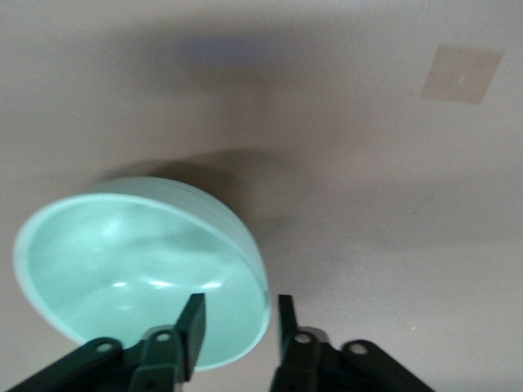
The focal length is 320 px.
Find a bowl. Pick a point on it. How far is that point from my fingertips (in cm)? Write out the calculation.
Where the fingertips would meet: at (242, 312), depth ≈ 16.4 cm
Bowl: at (111, 259), depth ≈ 20.6 cm
Ahead = object depth − fingertip depth = 20.6 − 16.4 = 4.2 cm
Right of the fingertips ≈ -8.9 cm
Down from the fingertips ≈ -1.9 cm
Straight-line distance = √(ahead² + right² + down²) = √(4.2² + (-8.9)² + (-1.9)²) = 10.0 cm
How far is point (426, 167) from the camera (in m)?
0.175
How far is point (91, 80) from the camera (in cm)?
16.3
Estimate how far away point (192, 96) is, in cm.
16.4
